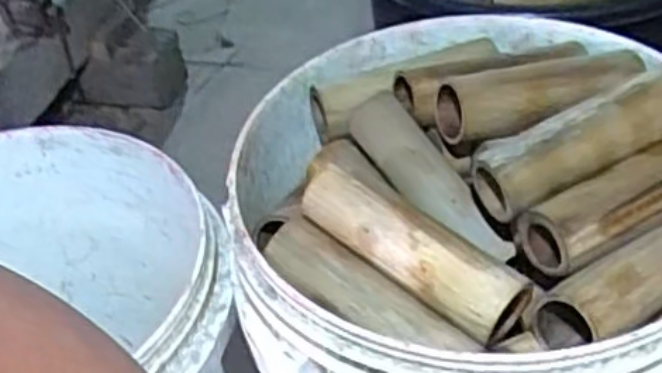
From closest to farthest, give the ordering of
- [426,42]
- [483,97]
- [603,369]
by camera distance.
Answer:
[603,369] → [483,97] → [426,42]

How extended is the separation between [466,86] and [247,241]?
22.2cm

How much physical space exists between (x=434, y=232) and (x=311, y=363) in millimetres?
130

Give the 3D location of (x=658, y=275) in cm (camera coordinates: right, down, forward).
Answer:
(22.6, 6.1, 59.9)

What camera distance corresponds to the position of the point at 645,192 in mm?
604

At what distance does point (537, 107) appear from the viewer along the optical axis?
712mm

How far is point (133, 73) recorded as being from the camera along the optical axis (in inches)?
67.28

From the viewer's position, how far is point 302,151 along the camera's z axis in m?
0.853

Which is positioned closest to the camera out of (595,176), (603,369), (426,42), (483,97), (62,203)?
(603,369)

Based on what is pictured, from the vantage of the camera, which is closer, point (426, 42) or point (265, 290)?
point (265, 290)

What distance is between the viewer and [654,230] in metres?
0.607

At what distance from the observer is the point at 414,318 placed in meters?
0.617

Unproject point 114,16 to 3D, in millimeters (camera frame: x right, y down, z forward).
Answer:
(-438, -345, 1752)

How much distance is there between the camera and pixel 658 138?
0.637 meters

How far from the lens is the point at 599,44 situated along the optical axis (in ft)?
2.598

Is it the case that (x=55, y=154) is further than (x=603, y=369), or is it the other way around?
(x=55, y=154)

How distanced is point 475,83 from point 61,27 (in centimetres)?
103.6

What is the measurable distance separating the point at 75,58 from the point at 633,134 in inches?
46.00

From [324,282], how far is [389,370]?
0.095 meters

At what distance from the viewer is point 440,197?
69.9cm

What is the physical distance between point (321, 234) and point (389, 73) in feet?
0.637

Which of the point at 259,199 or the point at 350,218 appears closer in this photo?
the point at 350,218

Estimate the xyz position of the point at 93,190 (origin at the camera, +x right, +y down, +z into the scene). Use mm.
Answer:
(-257, 5, 930)
